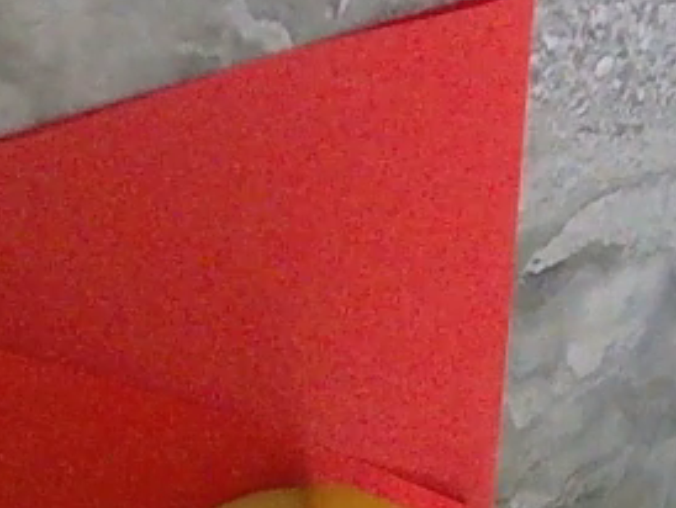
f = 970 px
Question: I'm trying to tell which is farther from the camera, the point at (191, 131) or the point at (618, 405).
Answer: the point at (618, 405)

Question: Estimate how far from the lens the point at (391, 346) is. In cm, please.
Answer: 9.3cm

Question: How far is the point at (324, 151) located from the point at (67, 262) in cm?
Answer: 2.3cm

